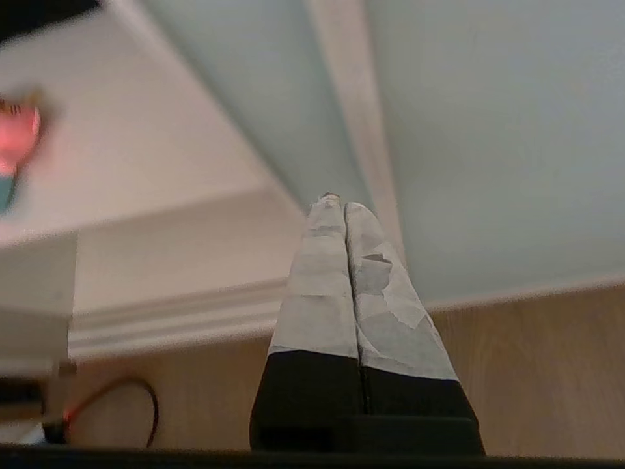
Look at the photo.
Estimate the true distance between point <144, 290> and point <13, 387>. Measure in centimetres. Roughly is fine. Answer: 43 cm
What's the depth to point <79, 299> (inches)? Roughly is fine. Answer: 41 in, roughly.
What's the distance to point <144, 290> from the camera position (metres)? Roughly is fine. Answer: About 1.01 m.
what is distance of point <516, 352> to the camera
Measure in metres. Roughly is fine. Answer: Looks like 0.87 m.
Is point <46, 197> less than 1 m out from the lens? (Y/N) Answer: Y
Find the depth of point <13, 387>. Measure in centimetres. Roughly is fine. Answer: Roughly 103 cm from the viewpoint.
